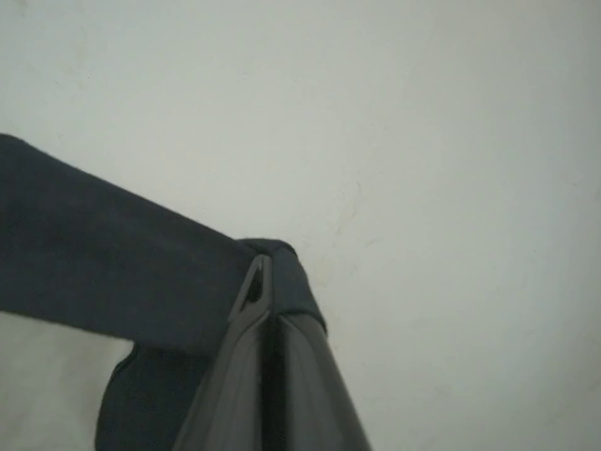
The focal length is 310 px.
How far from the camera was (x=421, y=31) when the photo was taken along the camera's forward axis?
27.9 cm

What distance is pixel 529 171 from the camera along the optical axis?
338 millimetres

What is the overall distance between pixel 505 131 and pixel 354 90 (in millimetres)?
175

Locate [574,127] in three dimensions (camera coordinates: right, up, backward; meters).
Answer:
(0.281, 0.101, -0.329)

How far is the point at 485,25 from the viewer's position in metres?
0.299

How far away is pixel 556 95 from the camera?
0.320m

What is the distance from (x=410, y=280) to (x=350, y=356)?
10.2cm

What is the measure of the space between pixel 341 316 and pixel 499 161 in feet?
0.747

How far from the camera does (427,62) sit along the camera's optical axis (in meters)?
0.285

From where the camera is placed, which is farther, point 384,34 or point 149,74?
point 384,34

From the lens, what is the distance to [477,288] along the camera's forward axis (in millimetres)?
339

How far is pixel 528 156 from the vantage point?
33.3 centimetres

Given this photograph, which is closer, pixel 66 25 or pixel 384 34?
pixel 66 25

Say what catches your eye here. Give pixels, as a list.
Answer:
- garment [31, 238]

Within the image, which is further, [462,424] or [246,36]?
[462,424]

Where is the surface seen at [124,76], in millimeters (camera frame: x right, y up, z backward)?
(-139, 118, -232)

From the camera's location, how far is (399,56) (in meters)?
0.274

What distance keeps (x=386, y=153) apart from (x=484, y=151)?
0.360 ft
